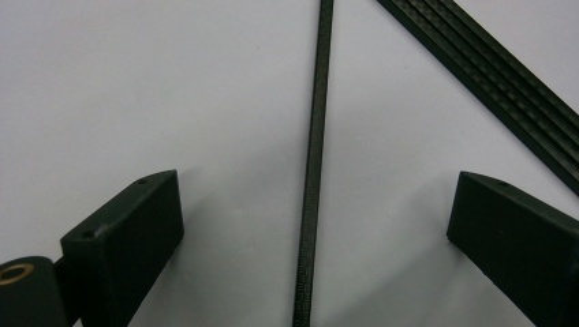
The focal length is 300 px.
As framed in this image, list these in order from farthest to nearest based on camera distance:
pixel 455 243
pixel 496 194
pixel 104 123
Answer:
1. pixel 104 123
2. pixel 455 243
3. pixel 496 194

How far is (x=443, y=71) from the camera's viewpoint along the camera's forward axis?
0.12 m

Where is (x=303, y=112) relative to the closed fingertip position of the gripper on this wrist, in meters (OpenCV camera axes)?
(-0.004, -0.028, 0.002)

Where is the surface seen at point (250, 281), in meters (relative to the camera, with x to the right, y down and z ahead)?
(-0.012, 0.037, 0.094)

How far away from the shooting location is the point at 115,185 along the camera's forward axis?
4.16 inches

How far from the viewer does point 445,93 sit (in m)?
0.12

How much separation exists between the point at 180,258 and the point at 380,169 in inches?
2.95

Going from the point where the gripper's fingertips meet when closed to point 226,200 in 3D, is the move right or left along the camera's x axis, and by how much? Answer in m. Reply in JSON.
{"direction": "left", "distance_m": 0.032}

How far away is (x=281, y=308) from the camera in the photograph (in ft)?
0.30

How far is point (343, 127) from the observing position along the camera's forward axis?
0.11 metres

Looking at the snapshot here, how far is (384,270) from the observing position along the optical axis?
9.5 centimetres

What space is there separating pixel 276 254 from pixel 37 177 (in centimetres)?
9.1

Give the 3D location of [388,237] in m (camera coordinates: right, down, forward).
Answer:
(0.033, 0.025, 0.099)

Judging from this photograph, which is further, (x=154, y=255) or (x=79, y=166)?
(x=79, y=166)

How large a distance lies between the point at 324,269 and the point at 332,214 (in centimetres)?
1.8

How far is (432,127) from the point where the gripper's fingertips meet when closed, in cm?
5.0

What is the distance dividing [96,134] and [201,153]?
0.04 m

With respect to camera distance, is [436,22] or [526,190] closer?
[526,190]

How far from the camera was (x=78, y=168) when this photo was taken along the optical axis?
10.8cm

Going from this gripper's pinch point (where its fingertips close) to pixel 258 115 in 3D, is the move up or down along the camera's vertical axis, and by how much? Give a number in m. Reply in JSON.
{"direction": "up", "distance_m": 0.026}

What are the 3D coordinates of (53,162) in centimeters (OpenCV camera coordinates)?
(-8.7, 0.0, 10.9)

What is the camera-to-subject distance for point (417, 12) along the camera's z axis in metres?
0.13

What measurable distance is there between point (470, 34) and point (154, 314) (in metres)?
0.16

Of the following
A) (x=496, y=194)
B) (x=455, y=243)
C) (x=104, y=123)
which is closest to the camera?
(x=496, y=194)

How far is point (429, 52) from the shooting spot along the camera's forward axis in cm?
12.7

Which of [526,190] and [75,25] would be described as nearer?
[526,190]

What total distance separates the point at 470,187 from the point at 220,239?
76mm
